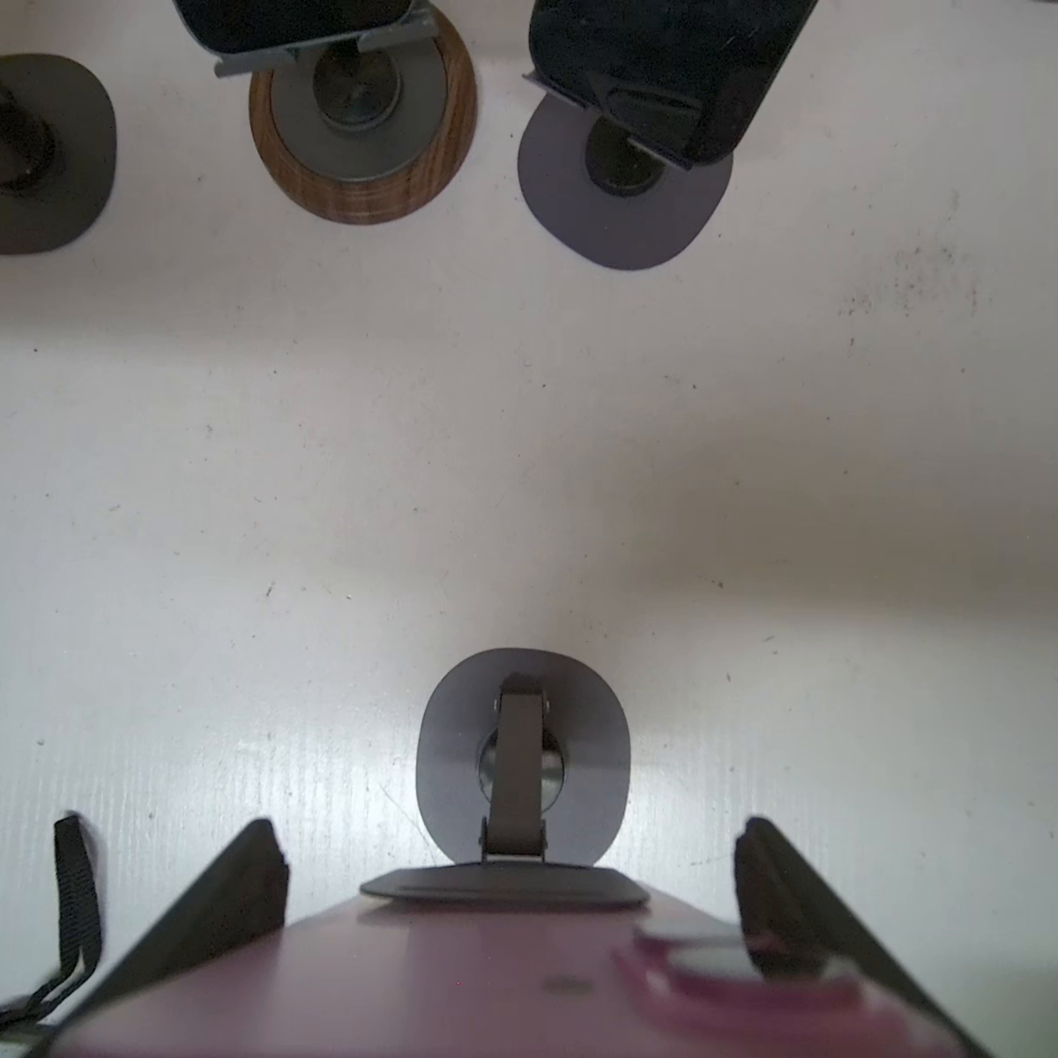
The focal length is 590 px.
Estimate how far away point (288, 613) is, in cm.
23.9
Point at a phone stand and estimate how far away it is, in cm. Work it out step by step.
Position in the image: (363, 104)
Endpoints: (257, 151), (476, 89)
Apparent span = √((476 − 257)² + (151 − 89)²) = 228 px
Real span ≈ 9.4 cm
Distance = focal length × real span / apparent span = 590 × 9.4 / 228 = 24.3 cm
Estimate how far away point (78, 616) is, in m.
0.24
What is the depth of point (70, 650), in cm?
24.0
